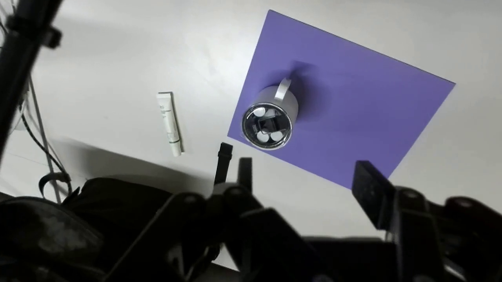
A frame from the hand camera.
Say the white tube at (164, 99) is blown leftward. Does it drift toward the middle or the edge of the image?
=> The edge.
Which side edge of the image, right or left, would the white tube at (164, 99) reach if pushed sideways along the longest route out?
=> Right.
